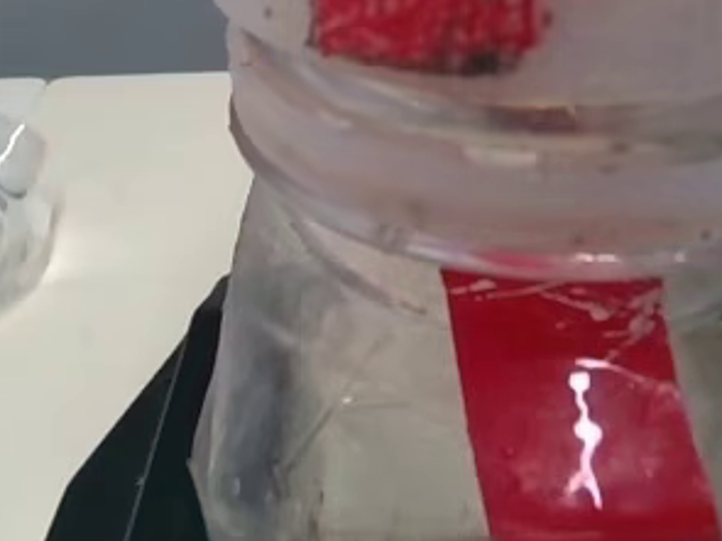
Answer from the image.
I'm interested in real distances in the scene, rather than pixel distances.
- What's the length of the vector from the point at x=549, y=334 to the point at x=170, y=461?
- approximately 1 inch
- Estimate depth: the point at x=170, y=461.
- approximately 3 inches
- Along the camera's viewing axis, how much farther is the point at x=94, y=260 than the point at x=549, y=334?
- approximately 16 inches
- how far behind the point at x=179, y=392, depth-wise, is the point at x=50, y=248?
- approximately 16 inches
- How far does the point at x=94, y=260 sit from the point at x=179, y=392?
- approximately 16 inches
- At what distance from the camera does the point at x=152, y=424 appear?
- approximately 3 inches
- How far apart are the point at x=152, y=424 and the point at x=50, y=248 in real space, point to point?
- approximately 17 inches
